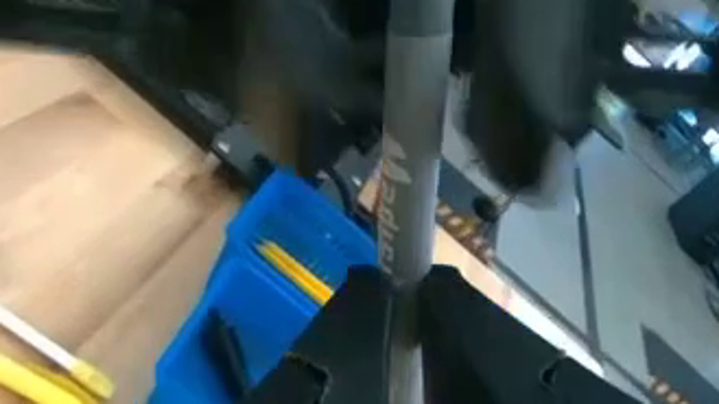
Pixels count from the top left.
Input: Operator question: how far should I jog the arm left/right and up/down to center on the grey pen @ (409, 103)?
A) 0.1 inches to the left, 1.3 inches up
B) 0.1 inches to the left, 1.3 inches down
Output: A)
